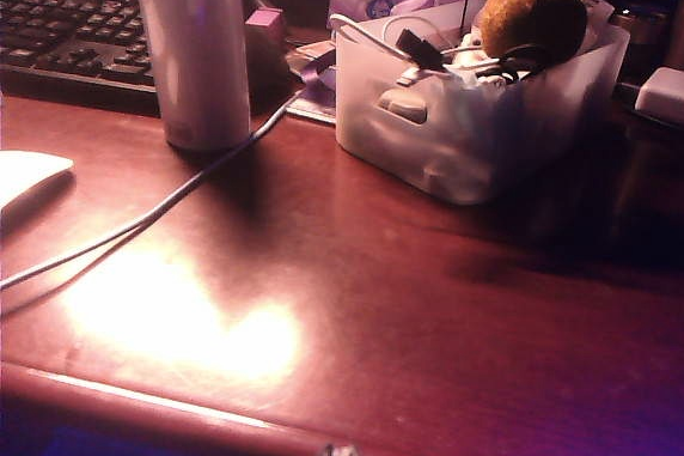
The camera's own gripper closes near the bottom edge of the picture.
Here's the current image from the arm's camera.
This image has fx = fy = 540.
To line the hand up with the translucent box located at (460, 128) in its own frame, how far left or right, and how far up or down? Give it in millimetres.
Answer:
Right: 50 millimetres and down: 29 millimetres
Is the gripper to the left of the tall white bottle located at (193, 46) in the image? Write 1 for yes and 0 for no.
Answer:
0
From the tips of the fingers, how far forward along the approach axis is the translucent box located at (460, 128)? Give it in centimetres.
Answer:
27.6 centimetres
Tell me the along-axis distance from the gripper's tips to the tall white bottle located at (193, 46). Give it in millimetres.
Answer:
317 millimetres
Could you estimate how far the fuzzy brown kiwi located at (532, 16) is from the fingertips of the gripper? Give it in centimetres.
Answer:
32.0 centimetres
